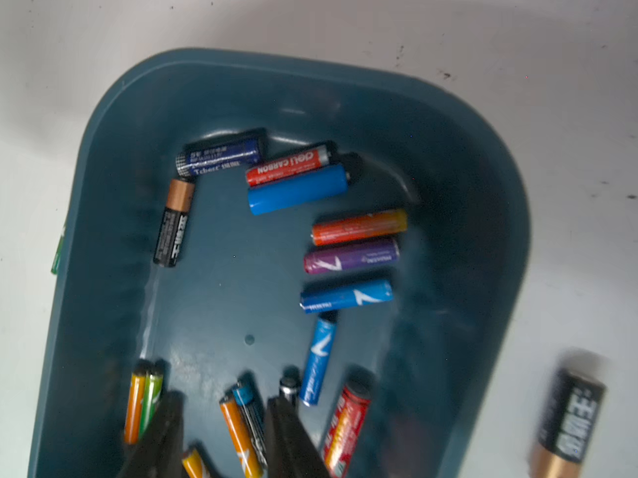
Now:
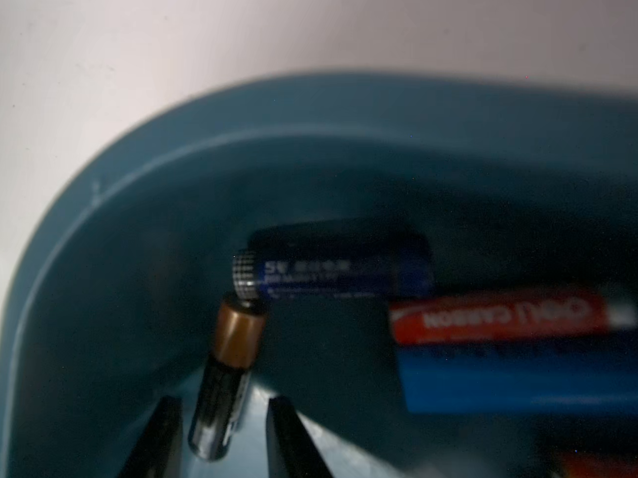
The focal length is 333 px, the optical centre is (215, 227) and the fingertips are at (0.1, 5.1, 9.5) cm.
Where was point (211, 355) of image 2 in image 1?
[165, 207]
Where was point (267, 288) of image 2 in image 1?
[192, 167]
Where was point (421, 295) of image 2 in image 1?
[256, 160]
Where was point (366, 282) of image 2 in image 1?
[234, 155]
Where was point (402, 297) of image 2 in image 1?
[250, 163]
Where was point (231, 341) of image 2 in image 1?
[176, 197]
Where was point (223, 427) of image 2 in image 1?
[172, 246]
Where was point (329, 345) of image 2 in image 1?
[222, 195]
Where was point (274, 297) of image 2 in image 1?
[196, 172]
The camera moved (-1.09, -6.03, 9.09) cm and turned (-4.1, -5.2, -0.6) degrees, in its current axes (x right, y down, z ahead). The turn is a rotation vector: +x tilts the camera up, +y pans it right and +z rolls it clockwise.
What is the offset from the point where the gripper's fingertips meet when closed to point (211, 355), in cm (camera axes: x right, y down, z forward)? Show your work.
In image 1: (165, 207)
Lens distortion: small
Corrected for the turn = (165, 207) rotated by (4.1, 5.2, 0.6) degrees = (196, 183)
Disparity in y = 183 - 355 = -172 px
Pixels from centre = 183 - 227 = -44 px
Depth = (focal length · move down - pixels from centre · move ahead) / disparity = (333 · (-6.03) - (-44) · 9.09) / (-172) = (-2007.99 - (-399.96)) / (-172) = -1608.03 / (-172) = 9.3 cm
Right of the camera ≈ -0.1 cm
Down from the camera ≈ 3.4 cm
Offset = (right, down, depth) - fingertips = (-0.1, 3.4, 9.3) - (0.1, 5.1, 9.5) = (-0.2, -1.7, -0.2) cm
Between the fingers? maybe
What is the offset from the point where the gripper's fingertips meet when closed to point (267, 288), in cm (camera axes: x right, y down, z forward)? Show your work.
In image 1: (192, 167)
Lens distortion: small, but non-square pixels can throw off triangulation
Depth ≈ 8.6 cm
Right of the camera = (x - centre x) · depth / focal length = (267 - 215) · 8.6 / 333 = 1.3 cm
Down from the camera = (y - centre y) · depth / focal length = (288 - 227) · 8.6 / 333 = 1.6 cm
Offset = (right, down, depth) - fingertips = (1.3, 1.6, 8.6) - (0.1, 5.1, 9.5) = (1.2, -3.5, -0.9) cm
Between the fingers? no
